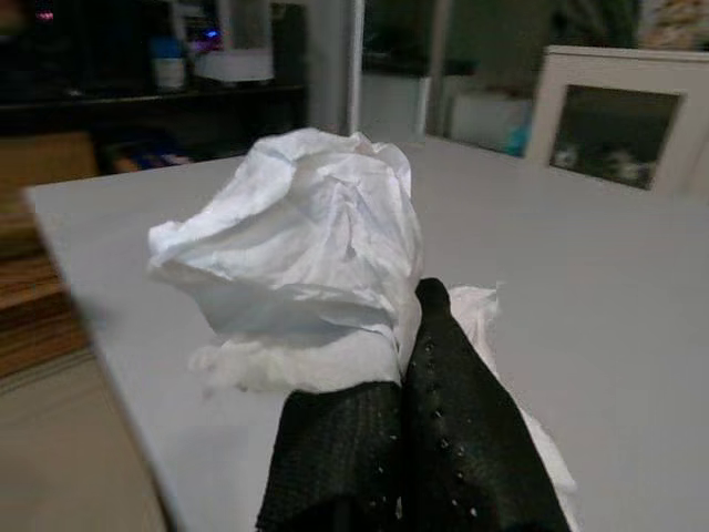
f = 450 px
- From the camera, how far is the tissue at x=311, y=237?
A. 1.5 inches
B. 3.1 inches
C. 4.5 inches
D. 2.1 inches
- B
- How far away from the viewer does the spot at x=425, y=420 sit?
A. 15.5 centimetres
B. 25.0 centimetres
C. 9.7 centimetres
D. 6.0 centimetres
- D
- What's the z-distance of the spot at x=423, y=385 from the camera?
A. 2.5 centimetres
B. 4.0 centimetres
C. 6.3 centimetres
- C
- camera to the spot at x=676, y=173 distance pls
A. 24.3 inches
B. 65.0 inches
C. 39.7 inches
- C
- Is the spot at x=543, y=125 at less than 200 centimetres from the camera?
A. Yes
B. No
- A
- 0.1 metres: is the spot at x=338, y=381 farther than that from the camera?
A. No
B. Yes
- A
